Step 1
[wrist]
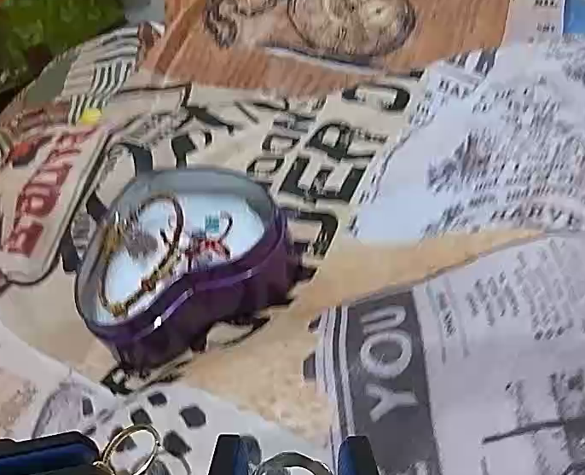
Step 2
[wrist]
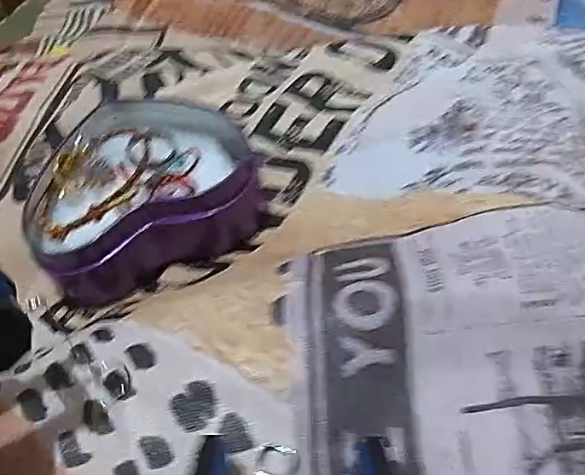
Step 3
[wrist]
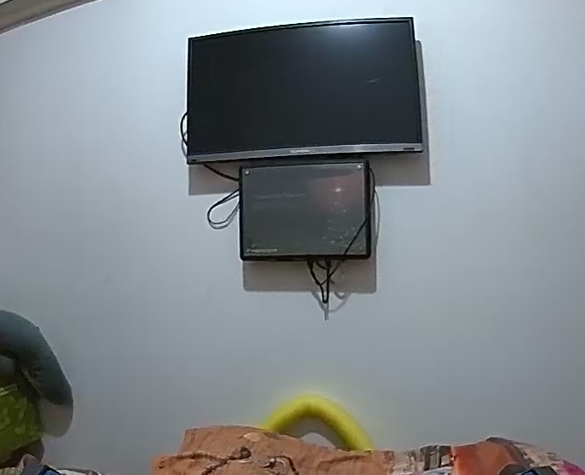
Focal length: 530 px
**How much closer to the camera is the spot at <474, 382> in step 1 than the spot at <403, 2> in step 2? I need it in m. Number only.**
0.337

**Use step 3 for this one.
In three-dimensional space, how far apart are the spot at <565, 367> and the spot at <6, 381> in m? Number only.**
1.886

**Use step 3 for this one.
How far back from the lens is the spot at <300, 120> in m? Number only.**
1.595

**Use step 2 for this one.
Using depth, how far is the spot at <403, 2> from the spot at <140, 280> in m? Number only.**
0.416

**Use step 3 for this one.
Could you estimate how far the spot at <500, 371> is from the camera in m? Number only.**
1.515

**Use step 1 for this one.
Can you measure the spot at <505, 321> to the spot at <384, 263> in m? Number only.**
0.068

